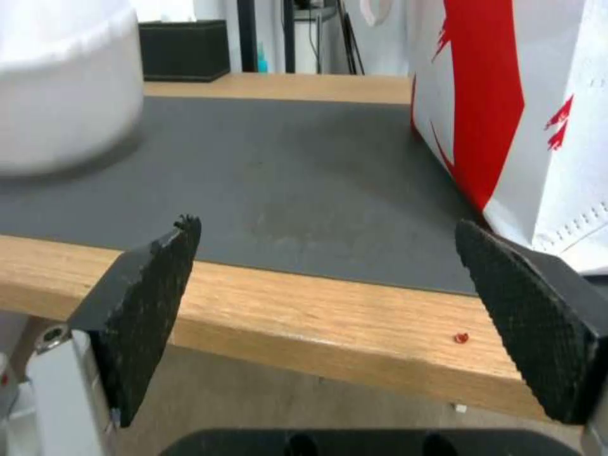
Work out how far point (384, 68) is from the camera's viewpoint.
Approximately 289.8 centimetres.
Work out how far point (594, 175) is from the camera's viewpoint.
Approximately 20.3 centimetres.
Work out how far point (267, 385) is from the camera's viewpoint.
Approximately 108.3 centimetres.
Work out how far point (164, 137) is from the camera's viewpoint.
Approximately 47.0 centimetres.
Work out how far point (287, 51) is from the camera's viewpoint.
Approximately 143.3 centimetres.
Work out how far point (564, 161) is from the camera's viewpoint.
Approximately 20.1 centimetres.
